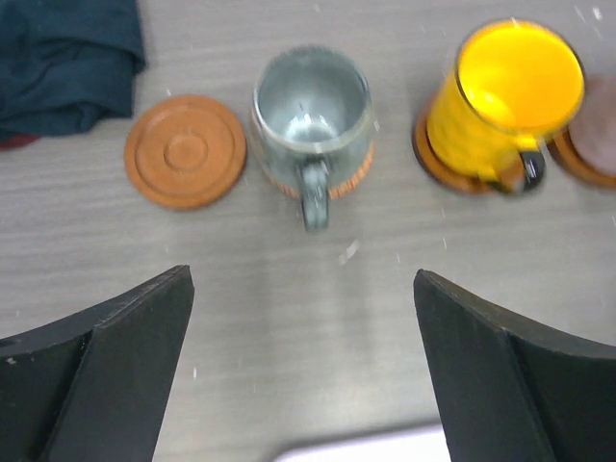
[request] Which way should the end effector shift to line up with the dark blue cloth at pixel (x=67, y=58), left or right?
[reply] Left.
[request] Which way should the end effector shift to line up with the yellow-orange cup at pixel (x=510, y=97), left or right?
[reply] Right.
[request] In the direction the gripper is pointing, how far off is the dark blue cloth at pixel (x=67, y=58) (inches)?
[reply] About 9.7 in.
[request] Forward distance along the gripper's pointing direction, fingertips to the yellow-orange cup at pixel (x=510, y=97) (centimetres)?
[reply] About 19.4 cm.
